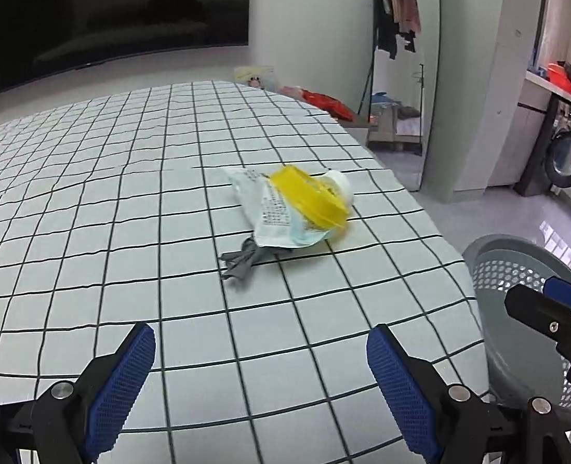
How far away does the point at <190, 140> sit from the point where this was shot?
About 406 mm
What's the distance from my viewpoint to the point at <378, 37>?
About 1250 mm
So which is further, the point at <222, 73> or the point at <134, 23>?
The point at <222, 73>
Tell me which of the point at <288, 360> and the point at <252, 93> sits nearer to the lens.
The point at <288, 360>
Please tell me the depth of the point at <16, 126> as seen from the camera.
About 485 mm
